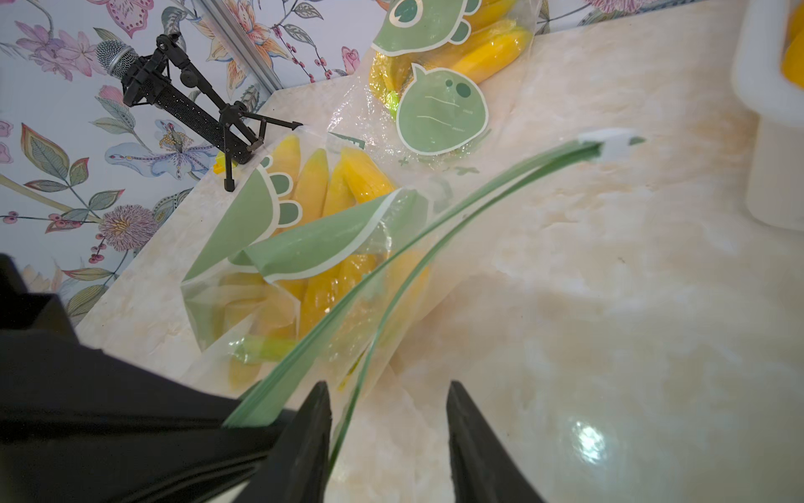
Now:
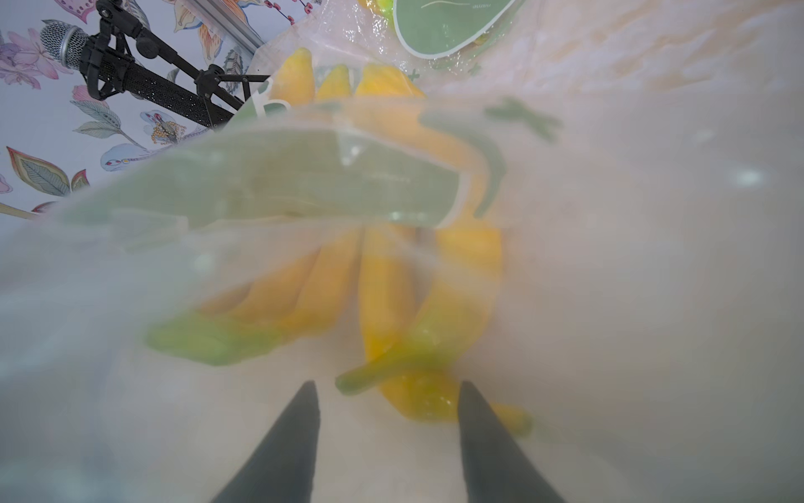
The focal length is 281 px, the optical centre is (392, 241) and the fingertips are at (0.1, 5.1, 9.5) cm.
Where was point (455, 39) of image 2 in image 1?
[437, 146]
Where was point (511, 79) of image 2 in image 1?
[471, 183]
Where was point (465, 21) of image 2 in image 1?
[446, 136]
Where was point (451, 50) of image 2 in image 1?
[433, 153]
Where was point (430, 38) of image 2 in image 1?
[420, 140]
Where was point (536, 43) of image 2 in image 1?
[490, 166]
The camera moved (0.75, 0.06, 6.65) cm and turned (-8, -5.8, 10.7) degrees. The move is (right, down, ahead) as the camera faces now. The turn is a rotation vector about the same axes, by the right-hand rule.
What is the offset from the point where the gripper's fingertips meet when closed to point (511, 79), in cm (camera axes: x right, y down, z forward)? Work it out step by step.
Match in image 1: (471, 183)
Lens distortion: small, but non-square pixels can throw off triangulation
Estimated depth: about 20.4 cm
Right of the camera: about 8.6 cm
Down from the camera: about -10.9 cm
Offset = (right, down, depth) - fingertips = (8.6, -10.9, 20.4) - (0.1, 5.1, 9.5) = (8.5, -16.0, 10.9) cm
Between the fingers? no
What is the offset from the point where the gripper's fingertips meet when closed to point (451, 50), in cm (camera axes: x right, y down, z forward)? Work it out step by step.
Match in image 1: (433, 153)
Lens distortion: small, but non-square pixels can throw off triangulation
Estimated depth: about 23.8 cm
Right of the camera: about 5.0 cm
Down from the camera: about -15.0 cm
Offset = (right, down, depth) - fingertips = (5.0, -15.0, 23.8) - (0.1, 5.1, 9.5) = (4.9, -20.1, 14.3) cm
Between the fingers? no
